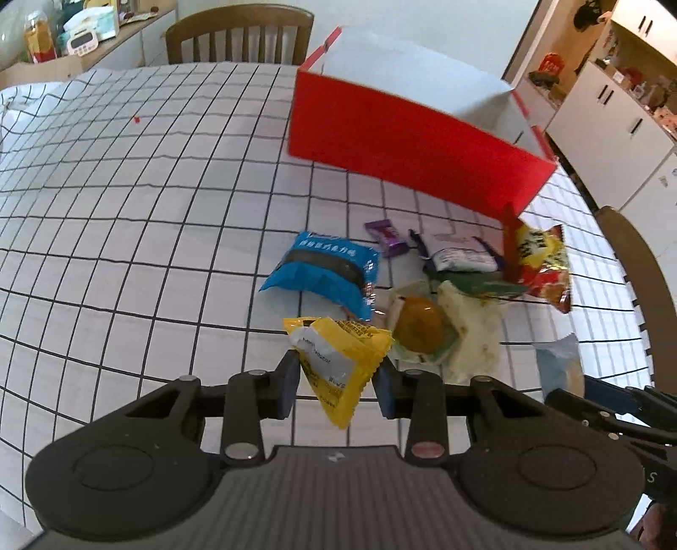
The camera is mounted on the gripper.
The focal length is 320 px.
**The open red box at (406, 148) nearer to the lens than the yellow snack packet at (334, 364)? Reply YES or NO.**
NO

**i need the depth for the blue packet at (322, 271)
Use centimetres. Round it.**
roughly 21 cm

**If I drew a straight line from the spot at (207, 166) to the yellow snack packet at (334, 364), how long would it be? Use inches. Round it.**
roughly 10 in

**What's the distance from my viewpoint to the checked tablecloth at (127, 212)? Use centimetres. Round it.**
roughly 26 cm

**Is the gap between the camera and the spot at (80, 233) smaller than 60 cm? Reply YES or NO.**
YES

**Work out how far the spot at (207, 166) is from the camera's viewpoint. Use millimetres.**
roughly 300 mm

